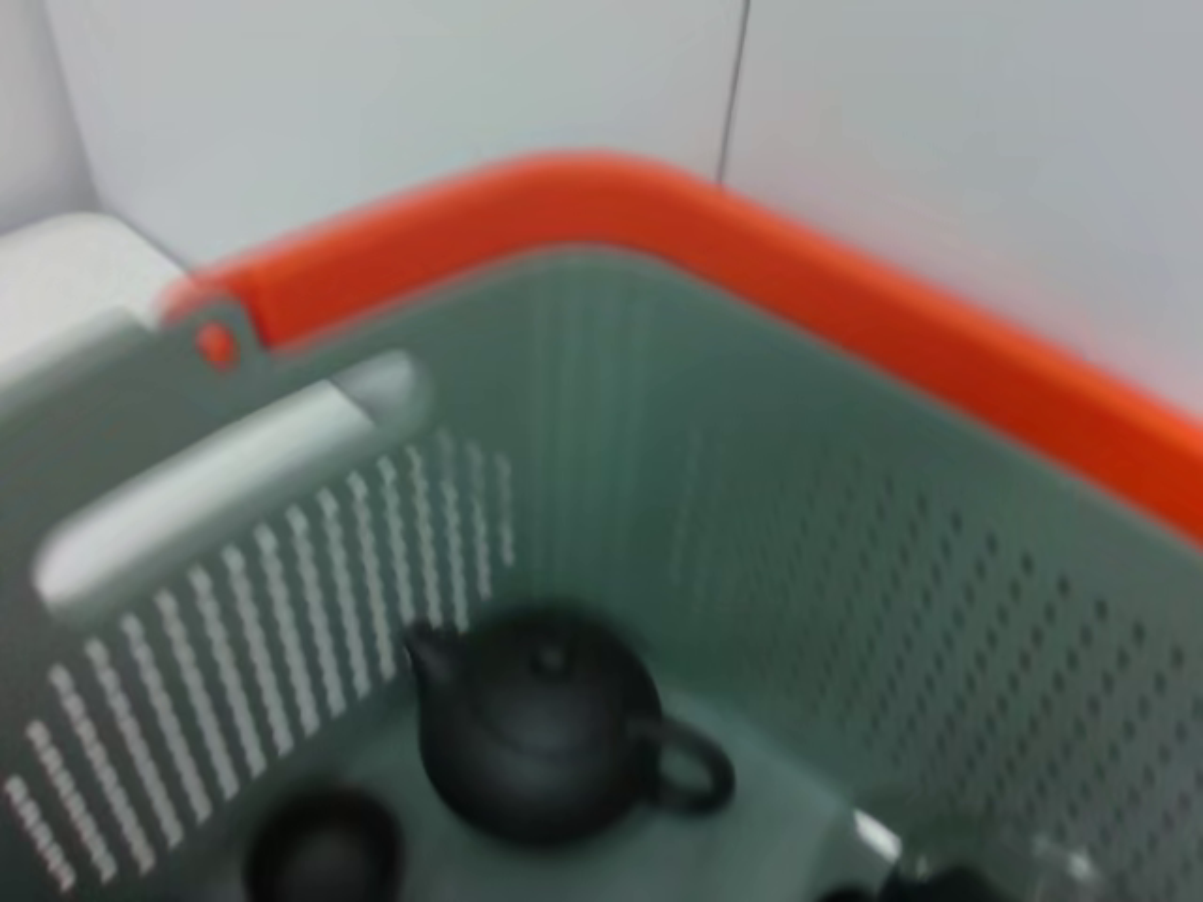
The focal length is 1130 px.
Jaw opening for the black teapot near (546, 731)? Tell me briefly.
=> Looks like 3.1in.
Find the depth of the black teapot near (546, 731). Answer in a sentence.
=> It's 13.8in away.
